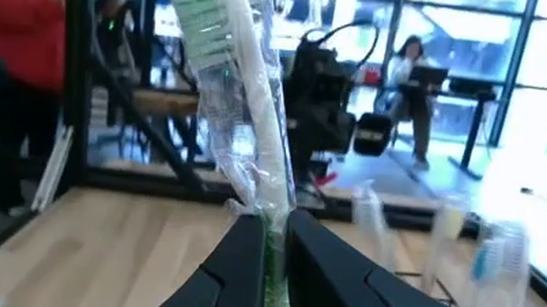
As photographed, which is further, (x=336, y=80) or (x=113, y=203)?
(x=113, y=203)

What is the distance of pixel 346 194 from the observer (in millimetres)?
849

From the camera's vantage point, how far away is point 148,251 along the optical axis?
58.1cm

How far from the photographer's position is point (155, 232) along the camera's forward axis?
635 millimetres

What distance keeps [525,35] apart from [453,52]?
69.3cm

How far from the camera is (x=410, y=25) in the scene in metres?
4.47

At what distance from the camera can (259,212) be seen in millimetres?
103

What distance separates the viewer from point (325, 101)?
0.63 m

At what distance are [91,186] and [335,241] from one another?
74.7 cm

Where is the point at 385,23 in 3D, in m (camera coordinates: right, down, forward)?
(1.100, -1.284, 4.470)

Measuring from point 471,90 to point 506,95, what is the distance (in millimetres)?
478

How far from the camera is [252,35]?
0.11 metres

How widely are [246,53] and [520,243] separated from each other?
268 millimetres

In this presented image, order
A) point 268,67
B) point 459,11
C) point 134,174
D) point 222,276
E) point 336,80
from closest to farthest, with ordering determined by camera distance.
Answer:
1. point 222,276
2. point 268,67
3. point 336,80
4. point 134,174
5. point 459,11

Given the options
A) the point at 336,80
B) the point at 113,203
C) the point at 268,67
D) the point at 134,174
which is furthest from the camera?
the point at 134,174

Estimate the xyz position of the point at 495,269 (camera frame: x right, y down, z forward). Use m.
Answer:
(0.143, 0.075, 0.294)

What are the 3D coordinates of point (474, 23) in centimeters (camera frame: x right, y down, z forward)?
(195.3, -126.9, 447.1)

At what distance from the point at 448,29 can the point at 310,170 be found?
437.0 cm

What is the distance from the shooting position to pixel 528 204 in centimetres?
358.9

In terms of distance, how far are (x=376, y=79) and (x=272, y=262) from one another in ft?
13.81

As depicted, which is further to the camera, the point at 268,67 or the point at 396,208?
the point at 396,208

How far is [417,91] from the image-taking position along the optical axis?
12.778 feet

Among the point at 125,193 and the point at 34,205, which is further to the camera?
the point at 125,193
